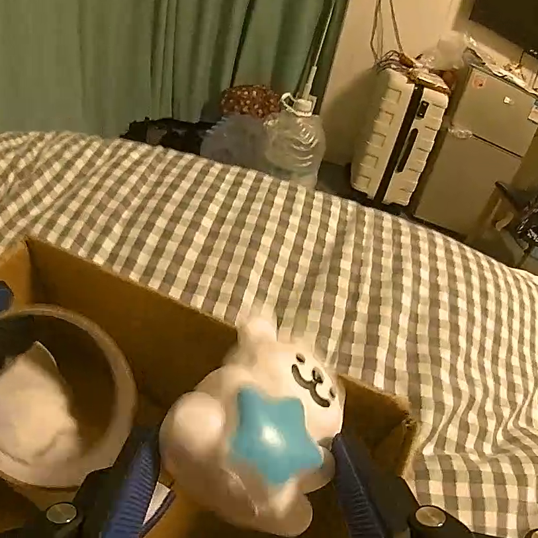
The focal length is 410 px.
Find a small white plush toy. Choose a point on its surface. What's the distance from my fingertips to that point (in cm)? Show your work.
Where the fingertips would meet: pixel (249, 442), depth ≈ 12.9 cm
Small white plush toy: pixel (245, 443), depth ≈ 9.4 cm
Forward = object depth - fingertip depth = 9.4 - 12.9 = -3.5 cm
Right of the fingertips ≈ -0.1 cm
Down from the fingertips ≈ -1.0 cm
Straight-line distance = sqrt(forward^2 + right^2 + down^2) = sqrt((-3.5)^2 + (-0.1)^2 + (-1.0)^2) = 3.6 cm
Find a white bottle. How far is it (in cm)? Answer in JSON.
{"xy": [292, 132], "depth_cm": 135.0}
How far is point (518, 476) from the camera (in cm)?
21.4
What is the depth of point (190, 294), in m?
0.30
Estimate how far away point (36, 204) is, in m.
0.32
